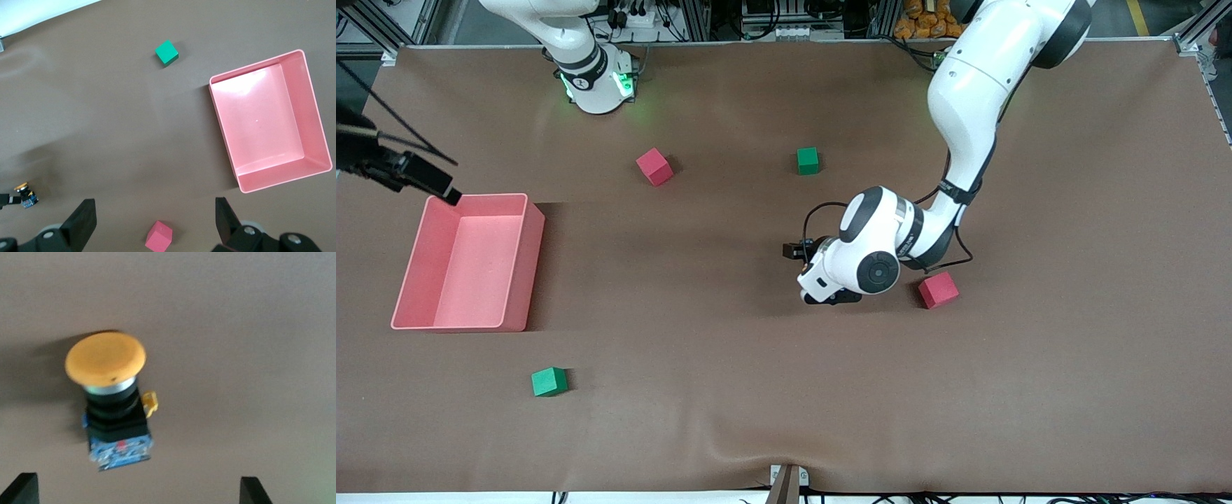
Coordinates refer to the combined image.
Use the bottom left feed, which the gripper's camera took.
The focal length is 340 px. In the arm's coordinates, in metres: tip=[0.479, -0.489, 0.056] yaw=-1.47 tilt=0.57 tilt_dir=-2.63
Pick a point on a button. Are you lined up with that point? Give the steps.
Button: at (106, 362)
Going straight down, the gripper lands at: (126, 440)
Gap right in the picture ~ -0.005 m
Gap up in the picture ~ 0.052 m
Picture right, in the arm's axes = (cos(yaw), sin(yaw)) = (cos(-1.47), sin(-1.47)) = (0.101, -0.995)
Picture up, in the arm's axes = (-sin(yaw), cos(yaw)) = (0.995, 0.101)
Move = gap right * picture right + gap up * picture up = -0.005 * (0.101, -0.995) + 0.052 * (0.995, 0.101) = (0.051, 0.010) m
Goal = tip + move = (0.479, -0.489) + (0.051, 0.010) = (0.530, -0.479) m
Distance to move = sqrt(0.051**2 + 0.010**2) = 0.052 m
Lined up (within 0.02 m)? 0.052 >= 0.02, so no
